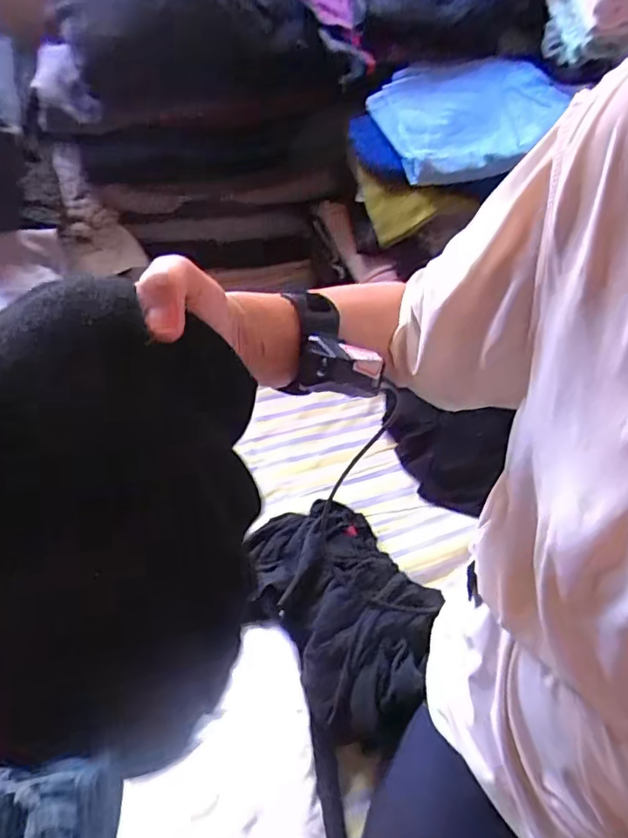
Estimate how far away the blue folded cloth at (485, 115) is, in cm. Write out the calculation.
Opposite edges: (365, 107), (578, 88)
Real size ≈ 33.5 cm
Apparent size = √((578 - 365)² + (107 - 88)²) = 214 px
Focal length ≈ 550 px
Distance from the camera = focal length · real size / apparent size = 550 · 33.5 / 214 = 86.1 cm
